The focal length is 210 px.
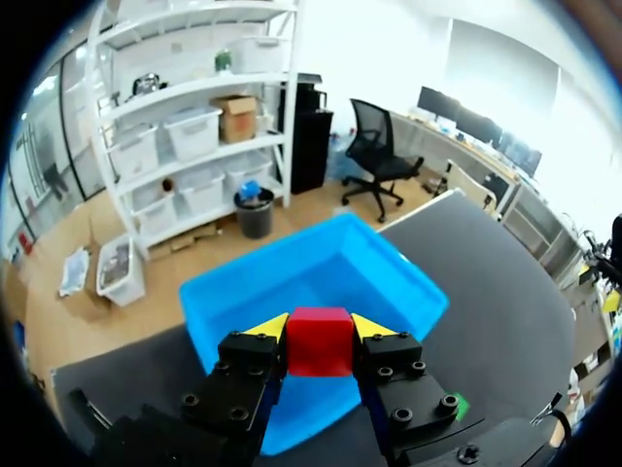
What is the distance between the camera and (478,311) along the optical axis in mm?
255

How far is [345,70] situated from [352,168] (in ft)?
3.329

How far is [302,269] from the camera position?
0.881 feet

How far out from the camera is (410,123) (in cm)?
194.9

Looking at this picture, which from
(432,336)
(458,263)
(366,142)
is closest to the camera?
(432,336)

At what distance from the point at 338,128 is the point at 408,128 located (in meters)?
1.374

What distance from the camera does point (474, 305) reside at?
0.870 feet

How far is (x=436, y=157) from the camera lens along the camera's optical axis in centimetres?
247.2

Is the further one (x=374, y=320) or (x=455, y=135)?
(x=455, y=135)

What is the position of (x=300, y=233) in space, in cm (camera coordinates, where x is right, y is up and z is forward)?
(-2.1, 0.5, 23.0)

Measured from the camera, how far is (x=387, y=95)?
1.931 meters

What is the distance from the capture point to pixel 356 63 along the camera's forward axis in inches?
57.13

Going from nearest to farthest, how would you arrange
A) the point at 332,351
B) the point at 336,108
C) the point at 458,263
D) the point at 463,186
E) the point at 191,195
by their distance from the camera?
the point at 332,351, the point at 458,263, the point at 191,195, the point at 463,186, the point at 336,108

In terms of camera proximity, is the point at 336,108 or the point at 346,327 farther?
the point at 336,108

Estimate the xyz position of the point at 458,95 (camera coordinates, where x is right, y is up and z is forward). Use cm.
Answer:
(207.8, 213.5, 198.5)

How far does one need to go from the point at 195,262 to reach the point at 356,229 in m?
1.191

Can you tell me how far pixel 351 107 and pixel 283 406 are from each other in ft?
7.414

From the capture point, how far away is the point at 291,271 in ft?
0.835

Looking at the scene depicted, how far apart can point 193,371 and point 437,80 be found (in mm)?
3796

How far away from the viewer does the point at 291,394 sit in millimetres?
165

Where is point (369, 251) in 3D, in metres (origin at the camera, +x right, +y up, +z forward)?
(0.064, -0.017, 0.257)

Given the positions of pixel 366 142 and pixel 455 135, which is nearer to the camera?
pixel 366 142

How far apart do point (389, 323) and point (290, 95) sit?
1210 millimetres
